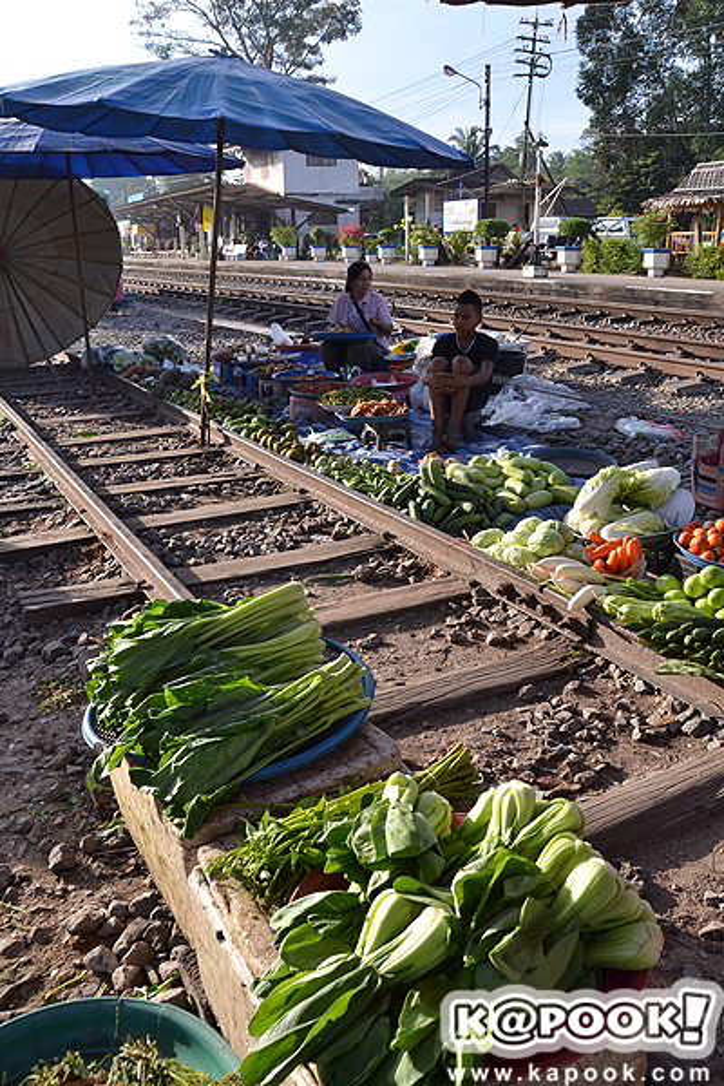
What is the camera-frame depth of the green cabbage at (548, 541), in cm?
473.0
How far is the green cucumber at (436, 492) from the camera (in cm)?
562.9
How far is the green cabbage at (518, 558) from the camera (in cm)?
473.0
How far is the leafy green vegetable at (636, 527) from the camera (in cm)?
480.1
